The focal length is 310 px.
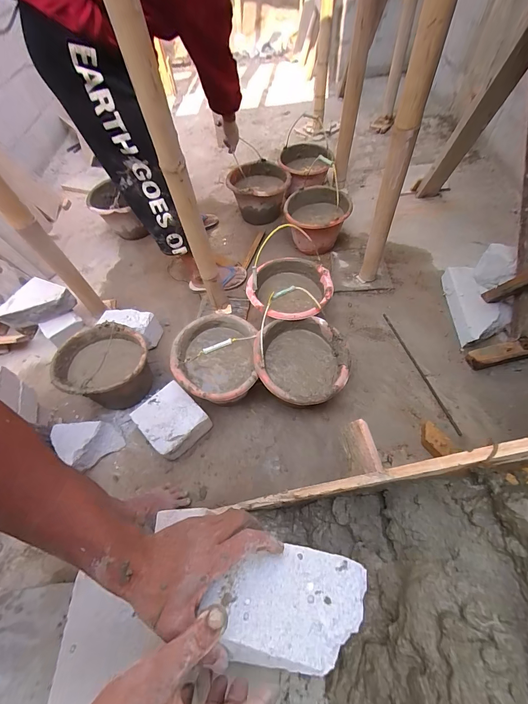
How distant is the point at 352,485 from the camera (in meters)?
0.414

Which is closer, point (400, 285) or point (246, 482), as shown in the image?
point (246, 482)

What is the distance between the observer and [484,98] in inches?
44.75

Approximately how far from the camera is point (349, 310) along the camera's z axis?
1.278m

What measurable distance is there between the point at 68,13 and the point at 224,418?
3.823 feet

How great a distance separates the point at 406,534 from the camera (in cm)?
39.3

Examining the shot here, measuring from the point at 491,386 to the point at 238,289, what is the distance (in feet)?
3.436

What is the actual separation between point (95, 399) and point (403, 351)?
3.682 ft

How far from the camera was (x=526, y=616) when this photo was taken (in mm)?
310

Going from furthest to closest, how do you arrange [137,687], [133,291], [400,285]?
[133,291] > [400,285] > [137,687]

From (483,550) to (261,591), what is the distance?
0.813ft

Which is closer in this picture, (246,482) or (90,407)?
(246,482)

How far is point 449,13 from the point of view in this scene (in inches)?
25.59

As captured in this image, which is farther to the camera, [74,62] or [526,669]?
[74,62]

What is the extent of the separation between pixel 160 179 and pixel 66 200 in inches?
61.80

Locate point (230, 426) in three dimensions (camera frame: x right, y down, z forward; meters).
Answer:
(-0.113, 0.253, 1.062)

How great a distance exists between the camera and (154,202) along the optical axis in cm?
110.4

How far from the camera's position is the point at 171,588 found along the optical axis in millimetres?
307

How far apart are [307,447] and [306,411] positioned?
120mm

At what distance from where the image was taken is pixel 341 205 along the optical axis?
1.494m

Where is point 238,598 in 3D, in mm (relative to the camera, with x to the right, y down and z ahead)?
(-27, 263, 332)

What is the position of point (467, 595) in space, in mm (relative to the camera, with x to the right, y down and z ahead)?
(213, 255, 325)

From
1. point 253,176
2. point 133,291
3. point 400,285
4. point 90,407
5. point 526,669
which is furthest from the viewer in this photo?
point 253,176
